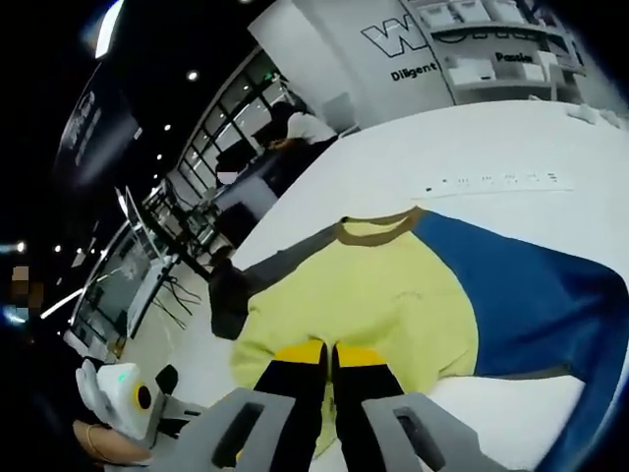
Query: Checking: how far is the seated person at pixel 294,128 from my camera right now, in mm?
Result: roughly 1715 mm
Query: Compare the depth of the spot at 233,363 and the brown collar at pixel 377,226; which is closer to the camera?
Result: the spot at 233,363
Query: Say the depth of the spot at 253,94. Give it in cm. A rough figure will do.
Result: roughly 274 cm
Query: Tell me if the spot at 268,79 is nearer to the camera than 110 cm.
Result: no
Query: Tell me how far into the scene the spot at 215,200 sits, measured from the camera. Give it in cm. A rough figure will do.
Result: roughly 239 cm
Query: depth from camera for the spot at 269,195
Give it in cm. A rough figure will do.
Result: roughly 199 cm
